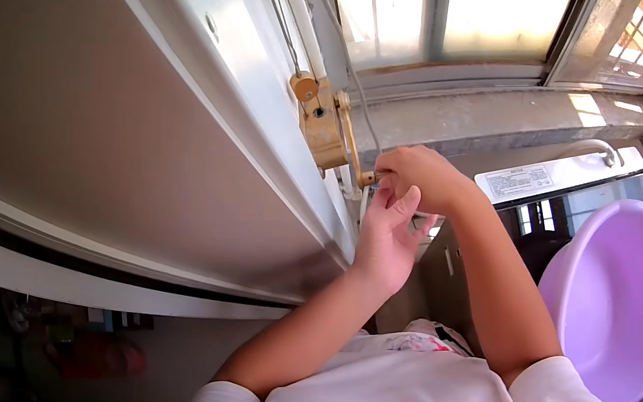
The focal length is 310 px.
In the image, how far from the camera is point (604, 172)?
492 mm

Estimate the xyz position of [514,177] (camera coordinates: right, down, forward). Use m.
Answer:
(0.380, -0.051, 0.520)

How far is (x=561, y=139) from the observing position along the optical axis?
2.086ft

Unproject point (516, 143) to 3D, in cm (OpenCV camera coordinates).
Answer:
(48.5, -15.3, 64.5)

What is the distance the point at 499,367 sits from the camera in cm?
23.9

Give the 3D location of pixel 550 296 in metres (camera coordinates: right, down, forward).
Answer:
(0.299, 0.124, 0.304)

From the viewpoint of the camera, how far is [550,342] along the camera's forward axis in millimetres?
216

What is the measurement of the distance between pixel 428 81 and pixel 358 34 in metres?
0.253

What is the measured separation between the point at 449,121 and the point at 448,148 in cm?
6.2

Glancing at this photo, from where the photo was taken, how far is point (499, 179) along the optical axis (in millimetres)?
522

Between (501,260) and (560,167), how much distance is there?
0.449 meters

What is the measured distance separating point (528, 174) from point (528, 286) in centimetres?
38.0

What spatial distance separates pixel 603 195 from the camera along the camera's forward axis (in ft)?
3.167

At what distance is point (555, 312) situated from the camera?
28.7 cm

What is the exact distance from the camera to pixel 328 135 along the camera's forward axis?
310 millimetres

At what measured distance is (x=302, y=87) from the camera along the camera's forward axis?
0.921ft

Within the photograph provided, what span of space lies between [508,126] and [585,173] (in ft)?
0.713
